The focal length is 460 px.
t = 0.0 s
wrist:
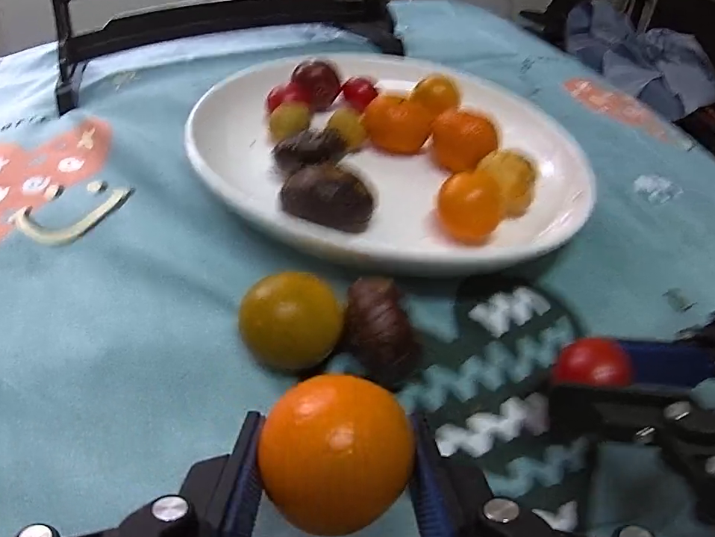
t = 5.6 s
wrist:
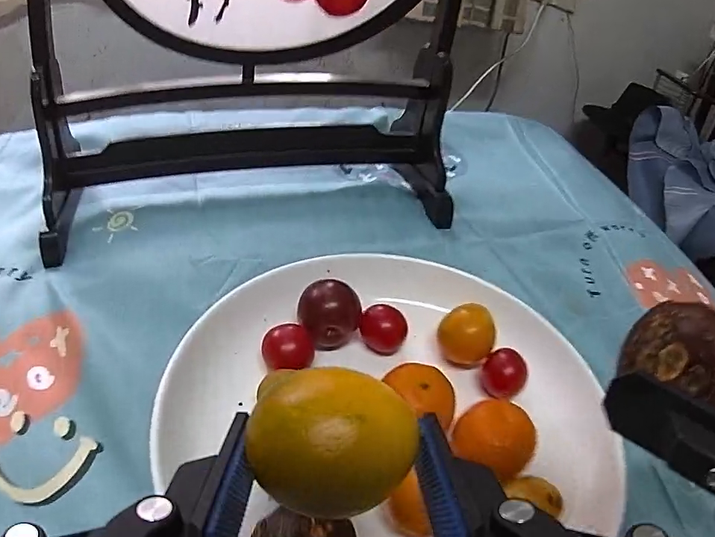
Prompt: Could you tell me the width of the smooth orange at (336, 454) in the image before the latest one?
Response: The smooth orange at (336, 454) in the image before the latest one: about 0.037 m.

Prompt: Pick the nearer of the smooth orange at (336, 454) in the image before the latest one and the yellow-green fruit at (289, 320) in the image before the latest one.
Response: The smooth orange is in front.

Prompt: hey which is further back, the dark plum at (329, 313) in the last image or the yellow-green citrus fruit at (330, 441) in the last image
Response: The dark plum.

